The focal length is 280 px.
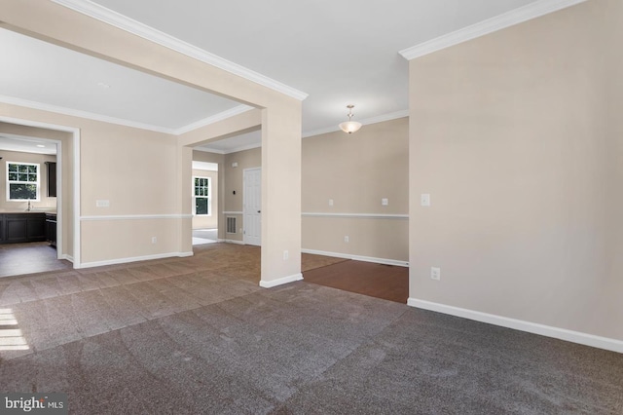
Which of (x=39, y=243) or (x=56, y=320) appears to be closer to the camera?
(x=56, y=320)

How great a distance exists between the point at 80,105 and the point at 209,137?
204 cm

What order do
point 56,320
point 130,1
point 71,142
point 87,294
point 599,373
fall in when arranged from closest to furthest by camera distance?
point 599,373 < point 130,1 < point 56,320 < point 87,294 < point 71,142

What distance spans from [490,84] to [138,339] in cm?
389

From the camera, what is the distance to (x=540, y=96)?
2.44 meters

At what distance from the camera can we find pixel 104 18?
7.89 ft

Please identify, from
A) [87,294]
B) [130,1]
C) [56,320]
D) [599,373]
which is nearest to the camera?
[599,373]

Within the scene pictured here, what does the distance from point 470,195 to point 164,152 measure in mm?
5929

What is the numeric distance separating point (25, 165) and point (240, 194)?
6.41m

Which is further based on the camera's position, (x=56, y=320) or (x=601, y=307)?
(x=56, y=320)

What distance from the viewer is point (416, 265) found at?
10.2ft

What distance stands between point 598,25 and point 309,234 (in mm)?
5466

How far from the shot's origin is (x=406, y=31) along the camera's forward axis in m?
2.75

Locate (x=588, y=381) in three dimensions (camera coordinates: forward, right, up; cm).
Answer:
(180, 177, -111)

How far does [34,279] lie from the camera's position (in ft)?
13.9

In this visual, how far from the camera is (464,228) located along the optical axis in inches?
110

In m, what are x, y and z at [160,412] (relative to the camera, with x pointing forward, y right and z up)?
(1.52, -0.81, -1.10)

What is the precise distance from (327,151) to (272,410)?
5.40 m

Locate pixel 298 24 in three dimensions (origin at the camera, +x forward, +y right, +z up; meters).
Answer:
(2.62, -0.12, 1.70)

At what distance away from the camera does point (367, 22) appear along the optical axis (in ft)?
8.55

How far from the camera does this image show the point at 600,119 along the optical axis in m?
2.21

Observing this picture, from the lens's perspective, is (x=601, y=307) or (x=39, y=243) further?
(x=39, y=243)

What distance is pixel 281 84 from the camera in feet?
12.8
